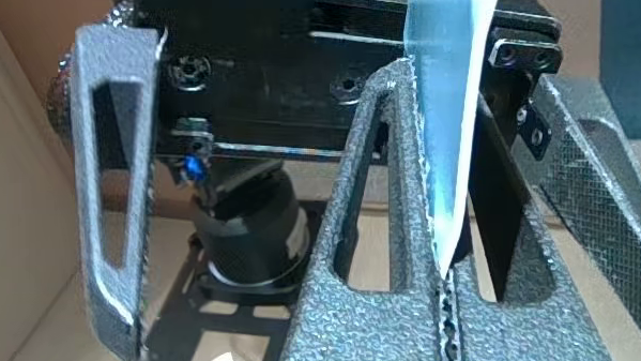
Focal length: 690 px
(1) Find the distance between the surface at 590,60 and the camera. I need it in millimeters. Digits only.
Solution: 1584
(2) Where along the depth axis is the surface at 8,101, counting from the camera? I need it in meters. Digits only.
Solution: 1.23
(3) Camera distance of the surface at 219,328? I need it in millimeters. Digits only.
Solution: 587
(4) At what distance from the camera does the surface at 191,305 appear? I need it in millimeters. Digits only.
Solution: 612
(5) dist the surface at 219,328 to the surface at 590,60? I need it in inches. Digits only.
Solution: 51
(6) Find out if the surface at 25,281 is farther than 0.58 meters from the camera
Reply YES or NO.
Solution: YES
